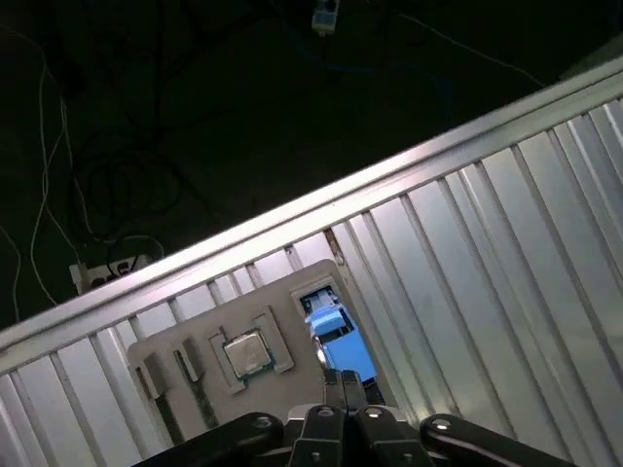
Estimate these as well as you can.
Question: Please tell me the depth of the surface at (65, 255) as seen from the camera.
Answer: 118.0 centimetres.

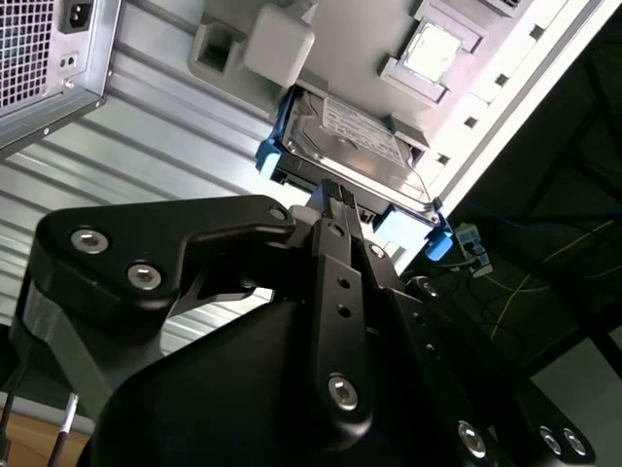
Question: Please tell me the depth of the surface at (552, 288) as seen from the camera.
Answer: 140.9 centimetres.

